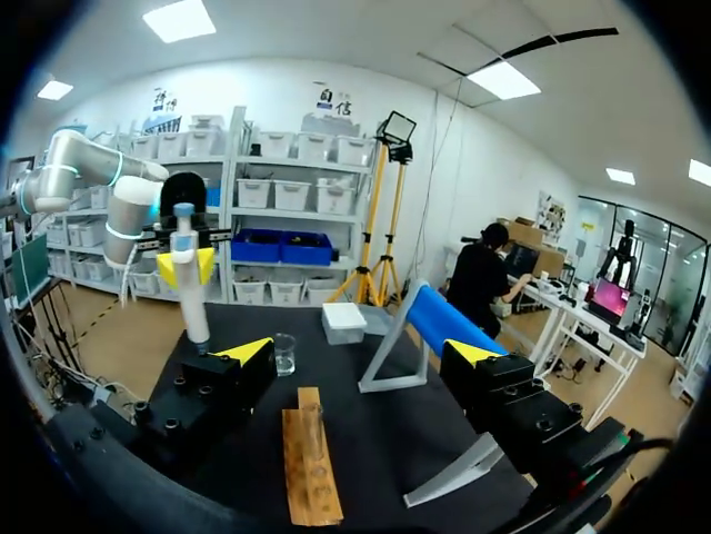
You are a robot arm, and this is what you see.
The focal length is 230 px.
Input: how far away is the rack @ column 308, row 456 from the white box @ column 343, row 322
Output: It comes to 0.41 metres.
Input: Range to the white box @ column 343, row 322?
Output: Estimated at 0.63 metres.
Input: Can you tell how far the rack @ column 308, row 456 is from the camera?
Output: I'd estimate 0.23 metres.
Input: Determine whether the stand @ column 396, row 384 is located at a distance greater than 0.23 metres from the camera.
Output: yes
